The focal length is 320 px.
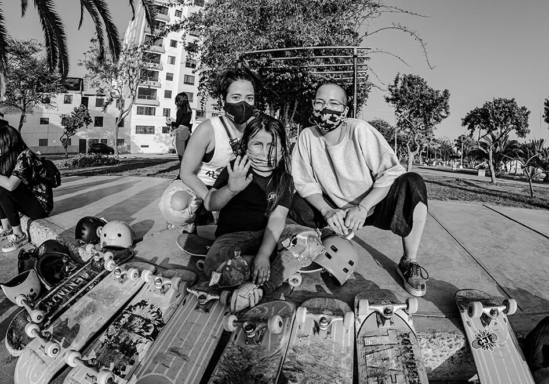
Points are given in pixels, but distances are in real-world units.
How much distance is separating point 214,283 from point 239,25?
306 inches

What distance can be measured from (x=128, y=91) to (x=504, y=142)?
41416 millimetres

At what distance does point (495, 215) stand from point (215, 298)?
4.44m

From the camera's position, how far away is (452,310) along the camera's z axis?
218 centimetres

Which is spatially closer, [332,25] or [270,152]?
[270,152]

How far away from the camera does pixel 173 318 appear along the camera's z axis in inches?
86.0

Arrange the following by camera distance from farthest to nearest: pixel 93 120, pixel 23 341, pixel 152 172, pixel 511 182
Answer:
pixel 93 120
pixel 511 182
pixel 152 172
pixel 23 341

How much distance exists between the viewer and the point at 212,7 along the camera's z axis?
9.70 meters

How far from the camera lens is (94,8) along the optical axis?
21.6ft

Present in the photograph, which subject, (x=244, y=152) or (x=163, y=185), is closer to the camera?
(x=244, y=152)

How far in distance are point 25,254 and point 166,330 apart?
2.33 meters

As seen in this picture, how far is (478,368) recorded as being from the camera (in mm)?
1762

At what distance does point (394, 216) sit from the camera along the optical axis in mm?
2582

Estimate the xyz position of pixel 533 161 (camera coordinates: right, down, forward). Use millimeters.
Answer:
(15827, -1863, 19781)

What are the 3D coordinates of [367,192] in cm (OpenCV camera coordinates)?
(81, 0, 281)

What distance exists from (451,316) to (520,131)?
29.2m

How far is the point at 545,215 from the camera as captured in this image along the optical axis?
195 inches

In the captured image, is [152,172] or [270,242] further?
[152,172]

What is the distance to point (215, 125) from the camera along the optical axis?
3.02 m

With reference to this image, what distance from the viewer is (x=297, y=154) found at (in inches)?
119

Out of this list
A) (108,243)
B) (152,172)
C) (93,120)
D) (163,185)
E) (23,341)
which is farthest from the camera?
(93,120)

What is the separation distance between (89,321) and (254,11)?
7887mm

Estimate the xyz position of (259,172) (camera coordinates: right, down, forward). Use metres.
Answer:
(-0.12, -0.16, 2.58)
